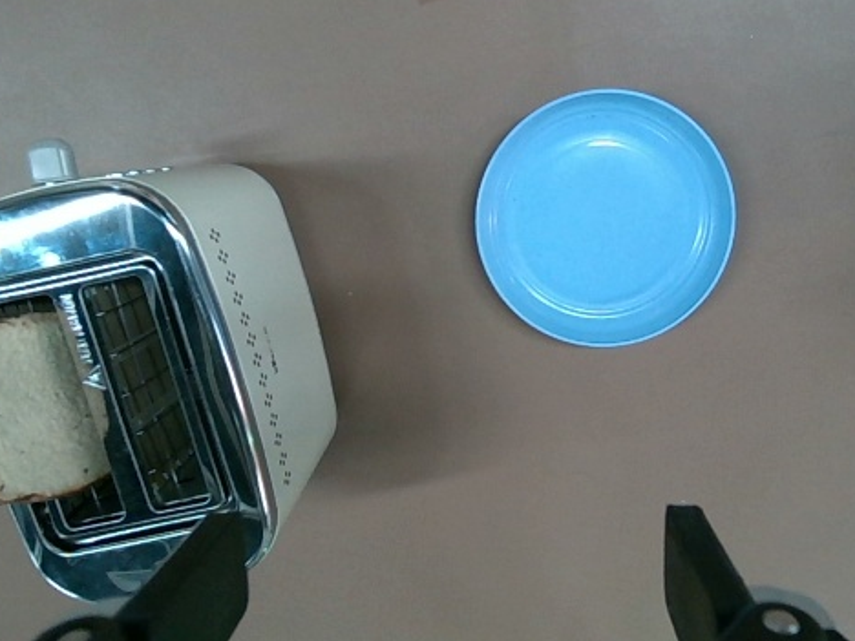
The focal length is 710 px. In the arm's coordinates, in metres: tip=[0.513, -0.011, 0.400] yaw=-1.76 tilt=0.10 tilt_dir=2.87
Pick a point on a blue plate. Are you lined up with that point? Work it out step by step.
Blue plate: pixel (605, 196)
Where the gripper would land: (495, 238)
Offset right in the picture ~ 0.087 m
Offset up in the picture ~ 0.030 m
Picture right, in the arm's axes = (cos(yaw), sin(yaw)) = (cos(-1.76), sin(-1.76)) = (-0.188, -0.982)
Picture up, in the arm's axes = (-sin(yaw), cos(yaw)) = (0.982, -0.188)
Move = offset right * picture right + offset up * picture up = 0.087 * (-0.188, -0.982) + 0.030 * (0.982, -0.188) = (0.013, -0.091) m
New position = tip + move = (0.513, -0.011) + (0.013, -0.091) = (0.526, -0.102) m
Distance to move = sqrt(0.013**2 + (-0.091)**2) = 0.092 m
Lined up (within 0.02 m)? 0.092 >= 0.02, so no
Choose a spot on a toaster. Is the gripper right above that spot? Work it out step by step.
Toaster: pixel (167, 265)
Where the gripper would land: (495, 238)
Offset right in the picture ~ -0.176 m
Offset up in the picture ~ 0.015 m, ignoring height (the point only appears below the landing spot because of the viewpoint)
Picture right, in the arm's axes = (cos(yaw), sin(yaw)) = (cos(-1.76), sin(-1.76)) = (-0.188, -0.982)
Picture up, in the arm's axes = (-sin(yaw), cos(yaw)) = (0.982, -0.188)
Move = offset right * picture right + offset up * picture up = -0.176 * (-0.188, -0.982) + 0.015 * (0.982, -0.188) = (0.048, 0.170) m
New position = tip + move = (0.513, -0.011) + (0.048, 0.170) = (0.561, 0.159) m
Distance to move = sqrt(0.048**2 + 0.170**2) = 0.177 m
Lined up (within 0.02 m)? 0.177 >= 0.02, so no
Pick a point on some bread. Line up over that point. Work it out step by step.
Bread: pixel (13, 424)
Where the gripper would land: (495, 238)
Offset right in the picture ~ -0.251 m
Offset up in the picture ~ -0.062 m
Picture right, in the arm's axes = (cos(yaw), sin(yaw)) = (cos(-1.76), sin(-1.76)) = (-0.188, -0.982)
Picture up, in the arm's axes = (-sin(yaw), cos(yaw)) = (0.982, -0.188)
Move = offset right * picture right + offset up * picture up = -0.251 * (-0.188, -0.982) + (-0.062) * (0.982, -0.188) = (-0.014, 0.258) m
New position = tip + move = (0.513, -0.011) + (-0.014, 0.258) = (0.499, 0.247) m
Distance to move = sqrt((-0.014)**2 + 0.258**2) = 0.258 m
Already lined up (within 0.02 m)? 0.258 >= 0.02, so no
